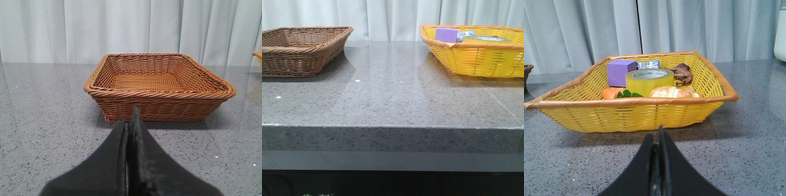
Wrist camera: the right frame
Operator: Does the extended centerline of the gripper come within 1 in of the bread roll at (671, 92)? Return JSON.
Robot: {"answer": false}
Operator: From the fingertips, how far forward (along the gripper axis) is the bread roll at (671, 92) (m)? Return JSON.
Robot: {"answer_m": 0.205}
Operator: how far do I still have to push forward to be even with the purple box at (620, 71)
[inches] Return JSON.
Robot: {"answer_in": 15.8}
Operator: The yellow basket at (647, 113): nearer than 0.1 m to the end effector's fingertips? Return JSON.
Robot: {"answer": false}
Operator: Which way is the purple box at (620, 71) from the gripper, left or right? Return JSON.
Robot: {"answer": "left"}
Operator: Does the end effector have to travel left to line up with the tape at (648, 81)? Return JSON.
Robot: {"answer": true}
